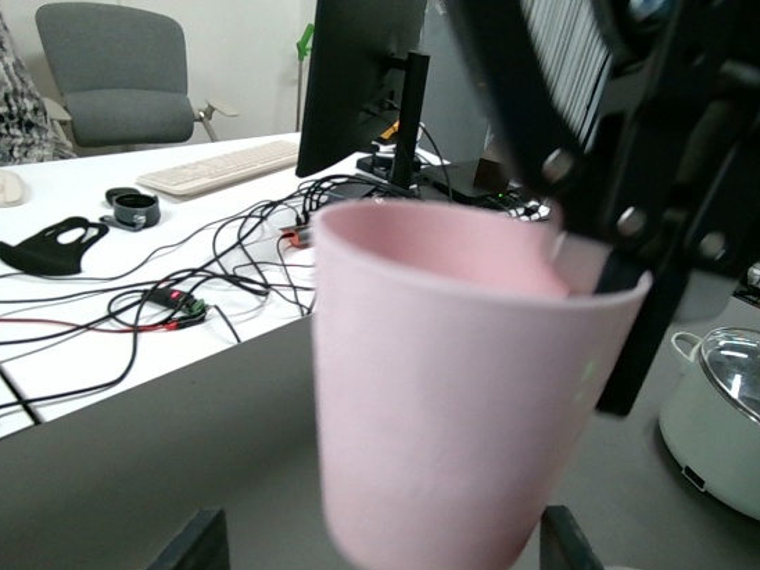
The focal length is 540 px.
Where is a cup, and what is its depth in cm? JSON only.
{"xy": [465, 361], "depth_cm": 10.3}
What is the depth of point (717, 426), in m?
0.619
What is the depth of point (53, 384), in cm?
61.9
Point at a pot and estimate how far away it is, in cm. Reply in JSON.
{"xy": [757, 422], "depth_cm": 58.3}
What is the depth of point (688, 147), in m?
0.127
